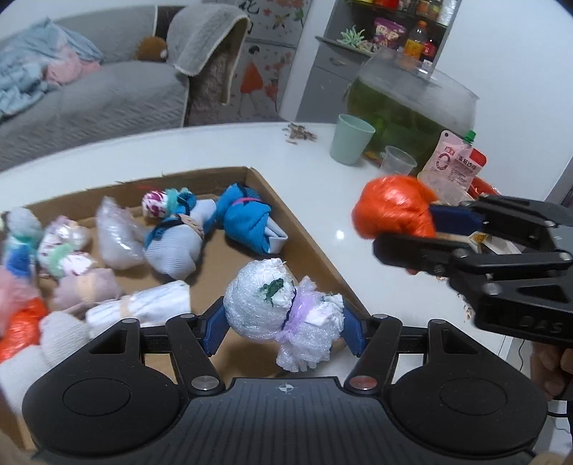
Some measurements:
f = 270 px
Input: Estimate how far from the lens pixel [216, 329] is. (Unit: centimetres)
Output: 11.5cm.
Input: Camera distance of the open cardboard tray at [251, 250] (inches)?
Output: 11.1in.
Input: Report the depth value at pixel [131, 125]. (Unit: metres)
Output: 0.895m.
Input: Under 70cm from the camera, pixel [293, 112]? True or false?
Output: False.
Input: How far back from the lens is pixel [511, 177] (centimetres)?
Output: 80.1cm.
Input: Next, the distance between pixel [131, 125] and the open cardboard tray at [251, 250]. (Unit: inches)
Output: 39.0in.
